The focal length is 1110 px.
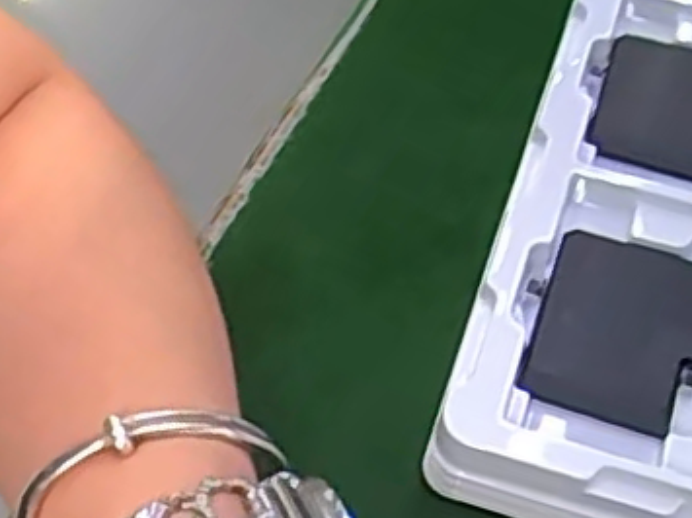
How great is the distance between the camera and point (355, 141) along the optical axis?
1.312 feet

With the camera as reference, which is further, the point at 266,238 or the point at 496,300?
the point at 266,238

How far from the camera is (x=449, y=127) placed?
399 mm

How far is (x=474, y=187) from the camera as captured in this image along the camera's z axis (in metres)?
0.374

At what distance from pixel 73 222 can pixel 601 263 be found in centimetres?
15.6

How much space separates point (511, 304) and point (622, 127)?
9.1 cm

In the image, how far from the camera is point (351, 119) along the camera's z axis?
40.6 cm

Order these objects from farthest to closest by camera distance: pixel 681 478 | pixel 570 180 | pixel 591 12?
pixel 591 12, pixel 570 180, pixel 681 478

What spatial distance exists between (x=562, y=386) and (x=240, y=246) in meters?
0.118

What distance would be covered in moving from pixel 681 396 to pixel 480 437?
62 mm

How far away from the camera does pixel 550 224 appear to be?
33.4 centimetres

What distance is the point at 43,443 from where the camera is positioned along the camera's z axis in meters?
0.266

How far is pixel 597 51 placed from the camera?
1.261 feet

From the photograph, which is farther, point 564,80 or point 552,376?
point 564,80

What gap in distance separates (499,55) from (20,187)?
0.198m

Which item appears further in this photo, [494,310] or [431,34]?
[431,34]

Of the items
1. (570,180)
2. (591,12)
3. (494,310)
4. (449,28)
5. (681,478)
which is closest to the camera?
(681,478)

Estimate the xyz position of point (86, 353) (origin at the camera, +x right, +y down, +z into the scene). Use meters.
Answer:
(-0.061, 0.022, 0.267)

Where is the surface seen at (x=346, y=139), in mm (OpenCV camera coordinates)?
(0, -43, 401)

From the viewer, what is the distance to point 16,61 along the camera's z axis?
325 millimetres

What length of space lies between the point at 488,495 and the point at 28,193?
146 mm

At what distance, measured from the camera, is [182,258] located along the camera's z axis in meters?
0.302

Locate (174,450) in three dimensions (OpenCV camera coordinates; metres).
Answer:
(-0.036, 0.041, 0.241)
